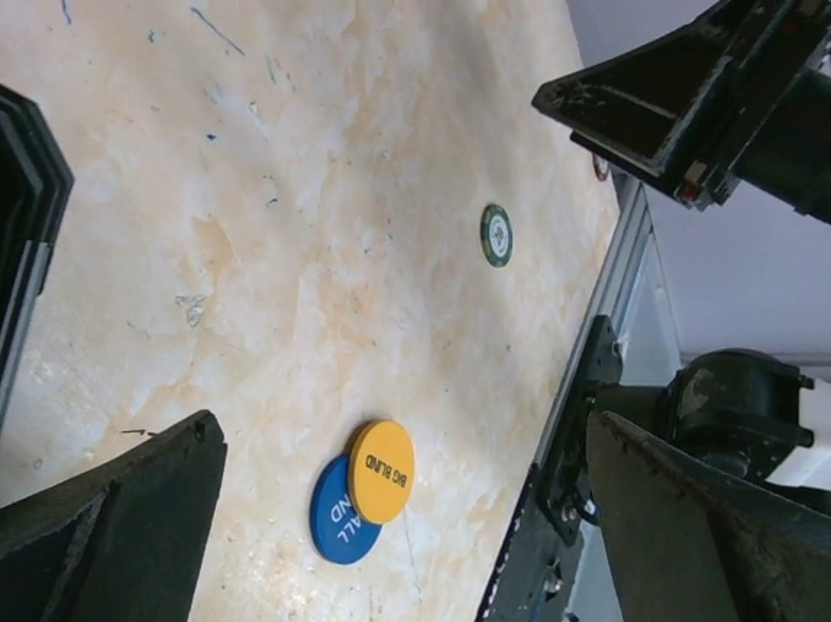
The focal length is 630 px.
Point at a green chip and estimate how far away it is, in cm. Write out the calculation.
Position in the image: (494, 230)
Edge pixels: (497, 206), (497, 266)
Apparent span = 266 − 206 = 60 px
True span ≈ 3.9 cm
Distance from the camera = focal length × true span / apparent span = 630 × 3.9 / 60 = 41.0 cm
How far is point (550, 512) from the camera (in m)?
0.45
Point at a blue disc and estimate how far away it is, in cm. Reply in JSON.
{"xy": [345, 534], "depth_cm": 27.3}
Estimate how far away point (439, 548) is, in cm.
34.4
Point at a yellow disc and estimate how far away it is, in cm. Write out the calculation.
Position in the image: (382, 454)
Edge pixels: (382, 421), (382, 522)
Apparent span = 522 − 421 = 101 px
True span ≈ 4.7 cm
Distance from the camera = focal length × true span / apparent span = 630 × 4.7 / 101 = 29.3 cm
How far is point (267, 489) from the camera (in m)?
0.24
